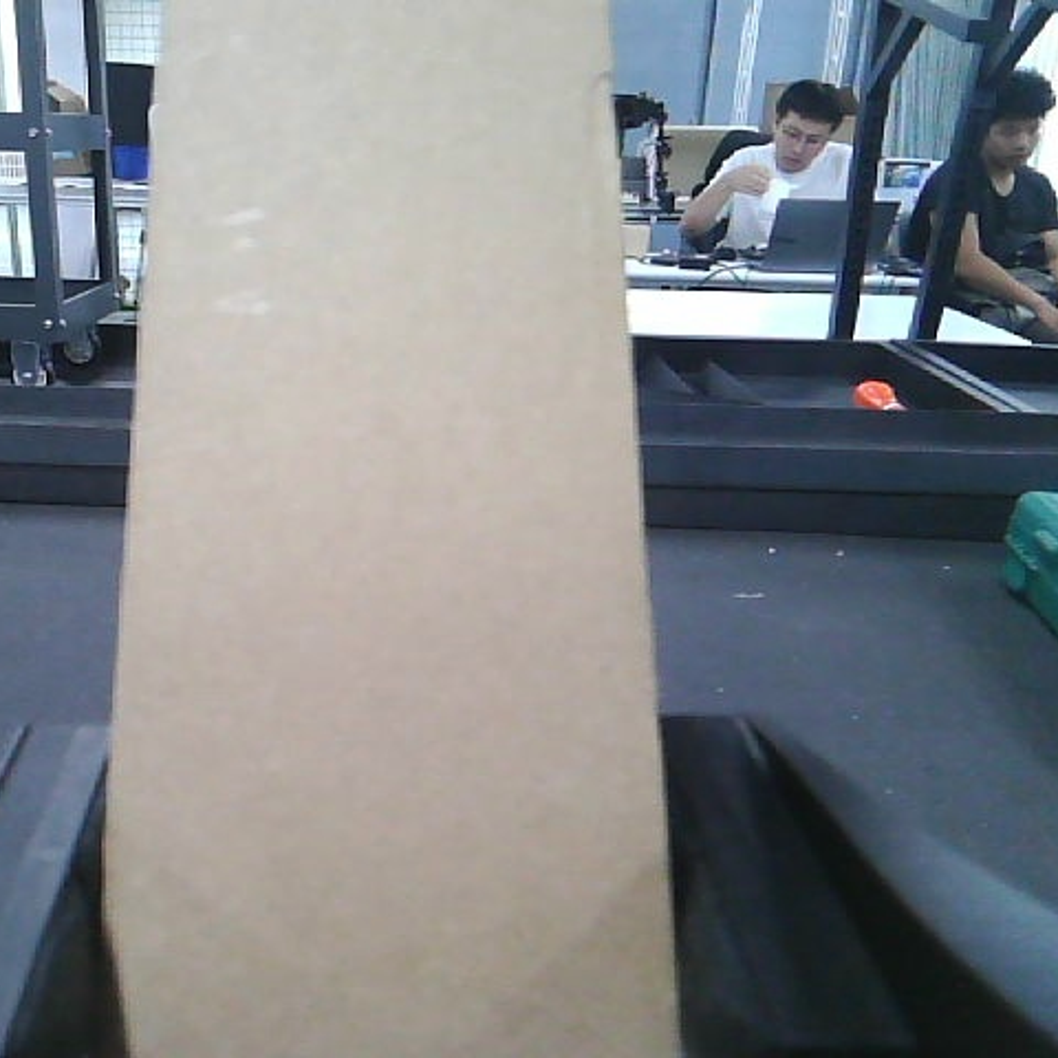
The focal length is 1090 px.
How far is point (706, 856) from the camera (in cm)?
8.5
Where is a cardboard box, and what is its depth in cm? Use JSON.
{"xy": [384, 554], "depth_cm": 9.4}
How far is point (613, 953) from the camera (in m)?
0.087
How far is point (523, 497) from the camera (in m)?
0.094
